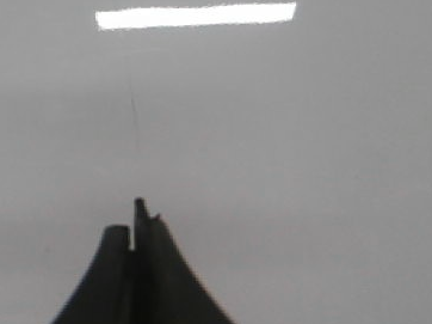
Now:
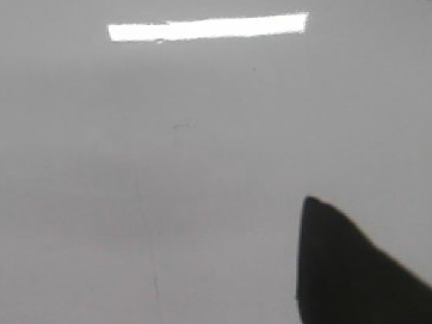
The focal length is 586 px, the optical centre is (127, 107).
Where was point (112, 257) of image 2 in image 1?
[82, 78]
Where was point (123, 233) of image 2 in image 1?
[95, 50]
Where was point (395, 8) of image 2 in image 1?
out of view
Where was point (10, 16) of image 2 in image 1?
out of view
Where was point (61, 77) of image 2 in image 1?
out of view
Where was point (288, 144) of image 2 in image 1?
out of view
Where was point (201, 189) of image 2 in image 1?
out of view
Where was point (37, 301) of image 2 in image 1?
out of view
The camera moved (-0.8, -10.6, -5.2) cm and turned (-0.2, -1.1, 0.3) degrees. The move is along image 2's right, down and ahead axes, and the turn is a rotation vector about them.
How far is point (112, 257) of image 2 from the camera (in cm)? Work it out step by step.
In image 1: (82, 78)
Lens distortion: small
Without the rotation = (82, 78) rotated by (0.2, 1.1, -0.3) degrees = (93, 76)
Disparity in y = 76 - 257 = -181 px
Pixels from centre = 76 - 107 = -31 px
Depth = (focal length · move down - pixels from centre · move ahead) / disparity = (586 · (-10.6) - (-31) · (-5.2)) / (-181) = (-6211.6 - 161.2) / (-181) = -6372.8 / (-181) = 35.2 cm
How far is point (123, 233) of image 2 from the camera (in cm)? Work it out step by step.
In image 1: (95, 50)
Lens distortion: small
Without the rotation = (95, 50) rotated by (0.2, 1.1, -0.3) degrees = (106, 48)
Disparity in y = 48 - 233 = -185 px
Pixels from centre = 48 - 107 = -59 px
Depth = (focal length · move down - pixels from centre · move ahead) / disparity = (586 · (-10.6) - (-59) · (-5.2)) / (-185) = (-6211.6 - 306.8) / (-185) = -6518.4 / (-185) = 35.2 cm
